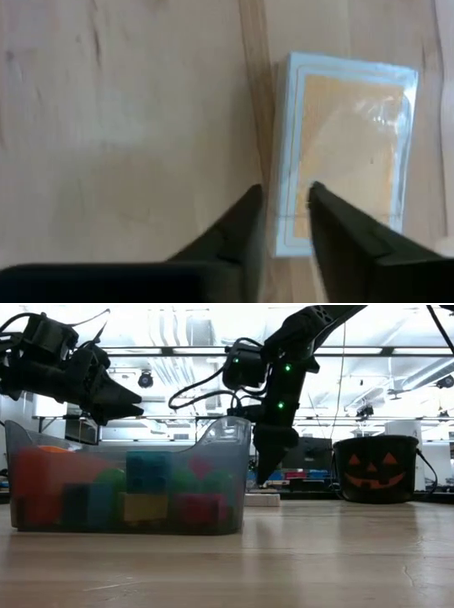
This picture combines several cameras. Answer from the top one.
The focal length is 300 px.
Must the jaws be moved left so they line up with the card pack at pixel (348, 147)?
No.

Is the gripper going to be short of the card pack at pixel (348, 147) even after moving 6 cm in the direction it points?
No.

